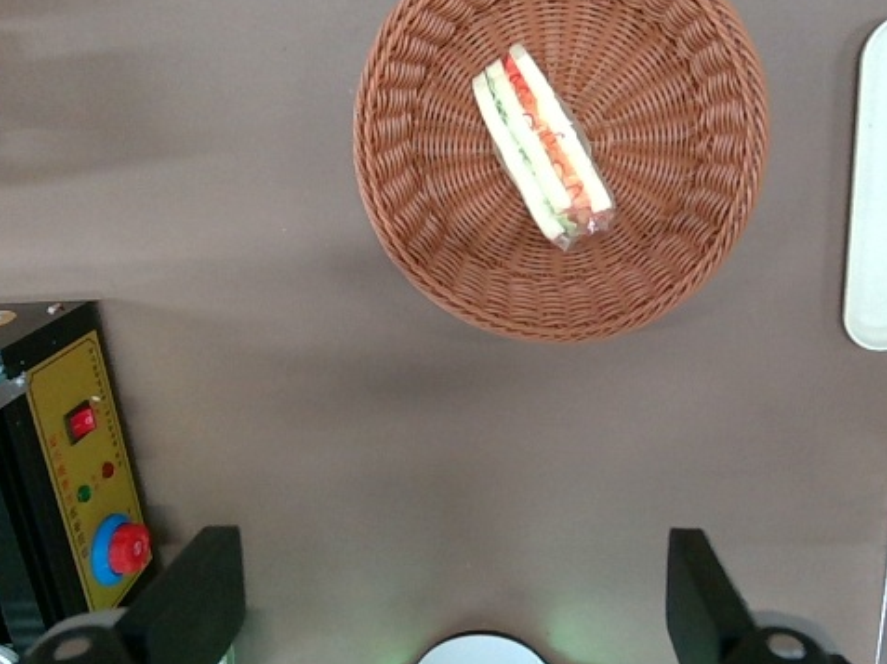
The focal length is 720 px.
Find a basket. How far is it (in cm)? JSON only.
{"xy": [635, 38], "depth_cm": 52.2}
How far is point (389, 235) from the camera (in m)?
0.531
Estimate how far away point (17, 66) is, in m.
0.550
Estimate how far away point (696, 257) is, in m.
0.540
